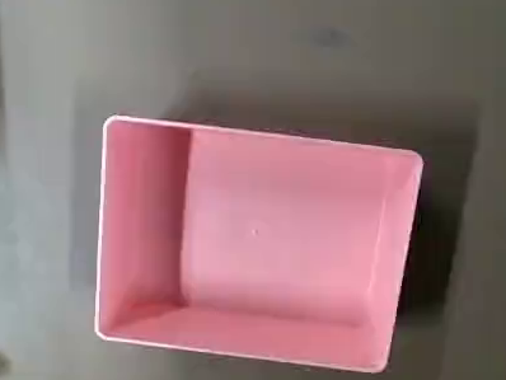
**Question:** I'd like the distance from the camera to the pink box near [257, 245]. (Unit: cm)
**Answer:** Estimated at 61.1 cm.

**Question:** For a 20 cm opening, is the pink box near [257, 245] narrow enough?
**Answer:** nope

